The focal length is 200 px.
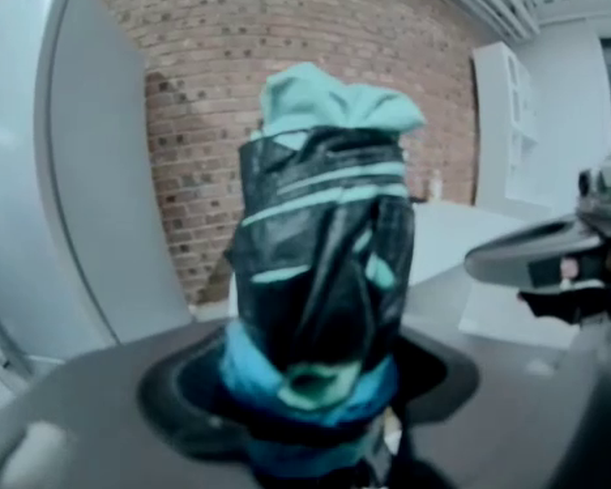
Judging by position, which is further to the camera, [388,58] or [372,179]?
[388,58]

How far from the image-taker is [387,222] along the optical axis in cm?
7.8

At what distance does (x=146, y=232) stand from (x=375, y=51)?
4.261ft

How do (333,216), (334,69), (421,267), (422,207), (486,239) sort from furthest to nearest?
(422,207), (334,69), (486,239), (421,267), (333,216)

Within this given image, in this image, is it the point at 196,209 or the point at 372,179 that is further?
the point at 196,209

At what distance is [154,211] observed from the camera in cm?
62.1

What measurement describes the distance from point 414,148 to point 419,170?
0.14m

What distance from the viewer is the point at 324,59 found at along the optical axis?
65.8cm

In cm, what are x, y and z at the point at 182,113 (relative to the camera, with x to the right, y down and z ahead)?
(-49.2, -50.1, 59.5)

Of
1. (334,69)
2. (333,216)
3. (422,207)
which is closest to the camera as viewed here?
(333,216)

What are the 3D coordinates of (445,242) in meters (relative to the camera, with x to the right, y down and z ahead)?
(0.434, 0.004, 0.535)

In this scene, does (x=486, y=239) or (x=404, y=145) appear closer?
(x=486, y=239)

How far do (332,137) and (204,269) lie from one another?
934 mm

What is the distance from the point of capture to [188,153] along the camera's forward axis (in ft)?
2.18

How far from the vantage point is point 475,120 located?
3.454 feet

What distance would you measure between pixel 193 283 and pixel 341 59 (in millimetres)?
1272

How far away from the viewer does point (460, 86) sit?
0.90 meters

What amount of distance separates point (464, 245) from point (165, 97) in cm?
119.0

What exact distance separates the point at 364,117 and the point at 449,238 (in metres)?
0.65

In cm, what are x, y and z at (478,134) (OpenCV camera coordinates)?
(139.0, -83.8, 110.3)

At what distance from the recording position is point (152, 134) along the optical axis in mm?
588

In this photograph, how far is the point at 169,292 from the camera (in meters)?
0.66

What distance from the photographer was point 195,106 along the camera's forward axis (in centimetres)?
60.2
